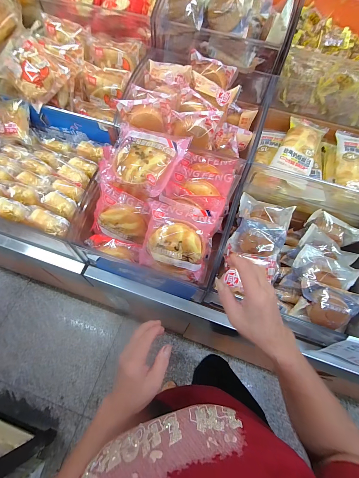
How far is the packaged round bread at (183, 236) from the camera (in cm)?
44.3
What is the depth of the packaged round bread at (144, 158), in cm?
43.7
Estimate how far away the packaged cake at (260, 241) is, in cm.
50.8
